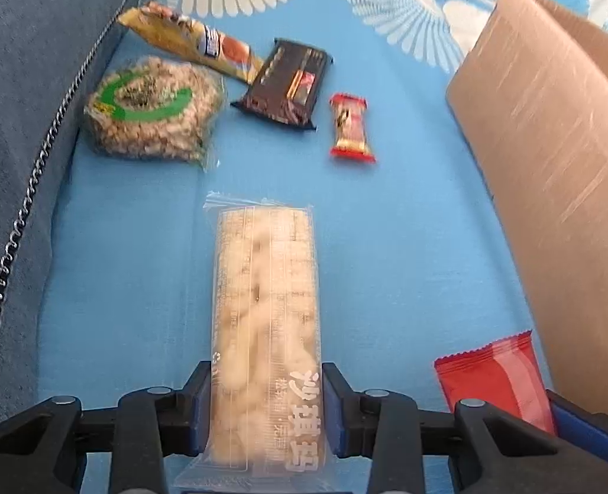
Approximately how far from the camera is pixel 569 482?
0.191ft

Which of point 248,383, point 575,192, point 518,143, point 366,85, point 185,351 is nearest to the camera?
point 248,383

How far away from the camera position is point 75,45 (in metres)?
0.20

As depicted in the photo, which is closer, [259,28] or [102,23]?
[102,23]

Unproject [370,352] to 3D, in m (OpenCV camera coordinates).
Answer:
(0.033, 0.051, 0.208)

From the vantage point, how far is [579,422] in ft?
0.48

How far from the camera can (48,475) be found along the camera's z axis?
0.06 meters

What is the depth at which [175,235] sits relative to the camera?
0.723 feet

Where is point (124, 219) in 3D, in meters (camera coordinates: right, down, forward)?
(-0.095, -0.015, 0.219)

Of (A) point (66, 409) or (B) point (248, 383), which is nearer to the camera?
(A) point (66, 409)

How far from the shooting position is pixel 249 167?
0.26 meters

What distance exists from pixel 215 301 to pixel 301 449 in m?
0.06

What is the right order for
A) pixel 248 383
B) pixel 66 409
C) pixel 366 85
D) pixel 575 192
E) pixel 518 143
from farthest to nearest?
pixel 366 85 > pixel 518 143 > pixel 575 192 > pixel 248 383 > pixel 66 409

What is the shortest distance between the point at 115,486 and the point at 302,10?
0.42 metres

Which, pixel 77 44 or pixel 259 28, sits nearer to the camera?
pixel 77 44

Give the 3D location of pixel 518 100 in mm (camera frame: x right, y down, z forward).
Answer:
(155, -106, 278)

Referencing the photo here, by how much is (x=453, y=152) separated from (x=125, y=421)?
0.31m

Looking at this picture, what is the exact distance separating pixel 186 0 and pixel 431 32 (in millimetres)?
272

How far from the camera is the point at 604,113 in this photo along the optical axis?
19.9cm

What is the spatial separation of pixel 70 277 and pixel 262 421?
0.13 metres

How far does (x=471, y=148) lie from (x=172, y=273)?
0.843 feet

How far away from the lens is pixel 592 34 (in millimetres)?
308

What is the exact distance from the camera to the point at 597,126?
0.672ft
